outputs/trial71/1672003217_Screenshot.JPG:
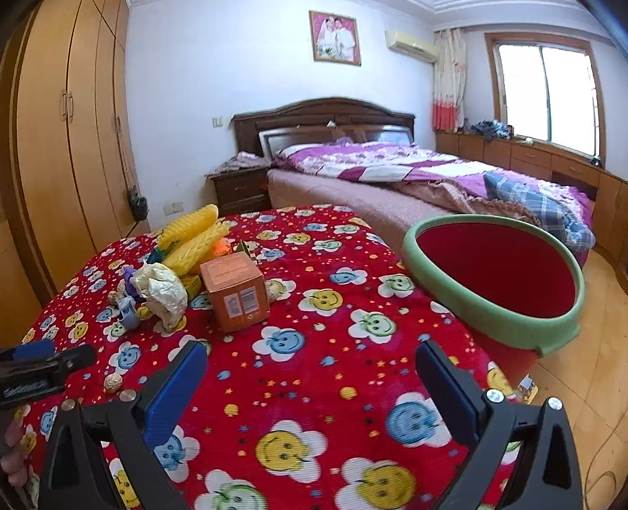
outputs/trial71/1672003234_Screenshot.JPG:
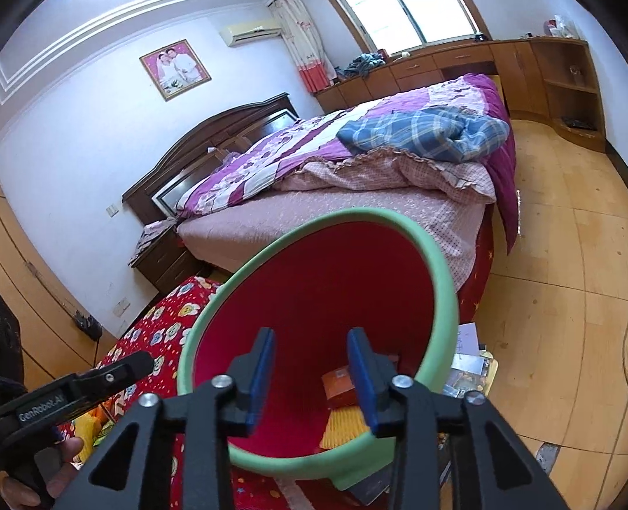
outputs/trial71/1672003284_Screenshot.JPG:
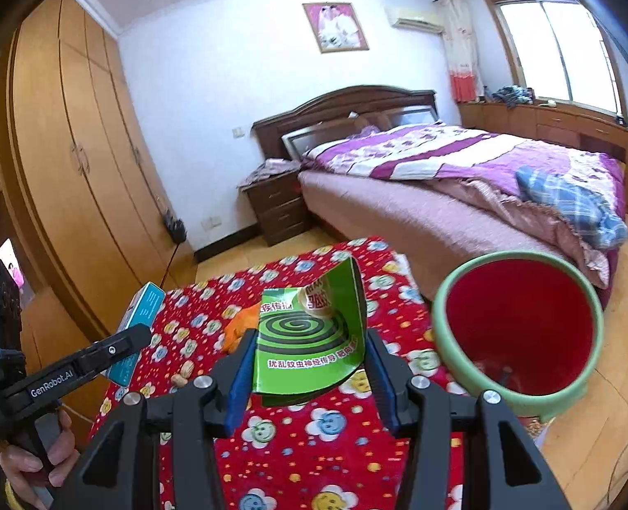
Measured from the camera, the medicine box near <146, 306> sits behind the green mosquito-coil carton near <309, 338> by 5cm.
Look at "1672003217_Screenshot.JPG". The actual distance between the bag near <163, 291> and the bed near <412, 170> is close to 102cm.
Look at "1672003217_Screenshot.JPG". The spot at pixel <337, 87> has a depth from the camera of 216cm.
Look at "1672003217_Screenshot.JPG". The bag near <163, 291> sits 19cm from the camera.
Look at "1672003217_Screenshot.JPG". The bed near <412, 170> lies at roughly 96cm from the camera.
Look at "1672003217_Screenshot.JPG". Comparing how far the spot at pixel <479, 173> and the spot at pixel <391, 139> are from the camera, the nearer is the spot at pixel <479, 173>.
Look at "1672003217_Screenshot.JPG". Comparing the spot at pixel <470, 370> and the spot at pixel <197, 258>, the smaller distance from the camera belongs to the spot at pixel <470, 370>.
